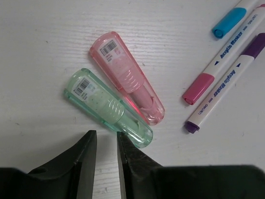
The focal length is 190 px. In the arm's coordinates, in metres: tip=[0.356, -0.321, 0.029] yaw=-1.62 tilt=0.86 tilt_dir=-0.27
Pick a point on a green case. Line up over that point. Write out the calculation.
Green case: pixel (107, 108)
Spot straight below the gripper: (102, 131)
Offset right in the image ≈ 0.002 m
Offset up in the image ≈ 0.021 m
Image right, in the arm's axes = (cos(yaw), sin(yaw)) = (cos(-1.62), sin(-1.62)) = (-0.049, -0.999)
Image up, in the arm's axes = (-sin(yaw), cos(yaw)) = (0.999, -0.049)
Move = offset right × image right + offset up × image up = 0.002 × (-0.049, -0.999) + 0.021 × (0.999, -0.049) = (0.021, -0.003) m
Target = tip + move = (0.356, -0.321) + (0.021, -0.003) = (0.377, -0.324) m
Length of the move = √(0.021² + (-0.003)²) = 0.021 m
Lined up before the move (within 0.02 m)? 0.021 ≥ 0.02, so no
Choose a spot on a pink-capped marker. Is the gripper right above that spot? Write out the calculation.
Pink-capped marker: pixel (221, 54)
Spot straight below the gripper: (102, 131)
Offset right in the image ≈ 0.112 m
Offset up in the image ≈ 0.069 m
Image right, in the arm's axes = (cos(yaw), sin(yaw)) = (cos(-1.62), sin(-1.62)) = (-0.049, -0.999)
Image up, in the arm's axes = (-sin(yaw), cos(yaw)) = (0.999, -0.049)
Move = offset right × image right + offset up × image up = 0.112 × (-0.049, -0.999) + 0.069 × (0.999, -0.049) = (0.063, -0.115) m
Target = tip + move = (0.356, -0.321) + (0.063, -0.115) = (0.419, -0.436) m
Length of the move = √(0.063² + (-0.115)²) = 0.131 m
Lined up (within 0.02 m)? 0.131 ≥ 0.02, so no
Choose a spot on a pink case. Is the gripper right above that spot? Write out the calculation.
Pink case: pixel (126, 77)
Spot straight below the gripper: (102, 131)
Offset right in the image ≈ 0.018 m
Offset up in the image ≈ 0.045 m
Image right, in the arm's axes = (cos(yaw), sin(yaw)) = (cos(-1.62), sin(-1.62)) = (-0.049, -0.999)
Image up, in the arm's axes = (-sin(yaw), cos(yaw)) = (0.999, -0.049)
Move = offset right × image right + offset up × image up = 0.018 × (-0.049, -0.999) + 0.045 × (0.999, -0.049) = (0.044, -0.020) m
Target = tip + move = (0.356, -0.321) + (0.044, -0.020) = (0.400, -0.341) m
Length of the move = √(0.044² + (-0.020)²) = 0.048 m
Lined up (within 0.02 m)? 0.048 ≥ 0.02, so no
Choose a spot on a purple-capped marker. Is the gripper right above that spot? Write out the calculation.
Purple-capped marker: pixel (226, 87)
Spot straight below the gripper: (102, 131)
Offset right in the image ≈ 0.116 m
Offset up in the image ≈ 0.039 m
Image right, in the arm's axes = (cos(yaw), sin(yaw)) = (cos(-1.62), sin(-1.62)) = (-0.049, -0.999)
Image up, in the arm's axes = (-sin(yaw), cos(yaw)) = (0.999, -0.049)
Move = offset right × image right + offset up × image up = 0.116 × (-0.049, -0.999) + 0.039 × (0.999, -0.049) = (0.033, -0.118) m
Target = tip + move = (0.356, -0.321) + (0.033, -0.118) = (0.389, -0.439) m
Length of the move = √(0.033² + (-0.118)²) = 0.123 m
Lined up (within 0.02 m)? 0.123 ≥ 0.02, so no
